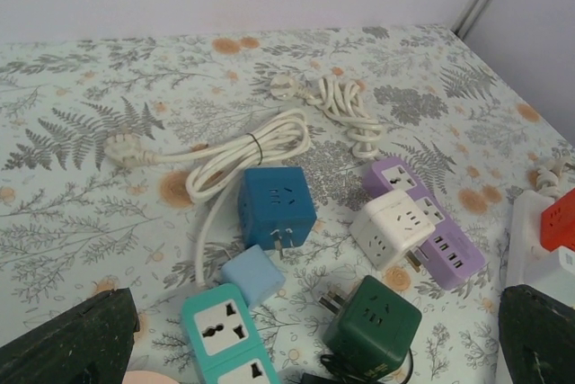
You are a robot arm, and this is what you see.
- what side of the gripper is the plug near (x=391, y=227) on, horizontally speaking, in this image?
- right
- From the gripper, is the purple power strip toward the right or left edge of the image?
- right
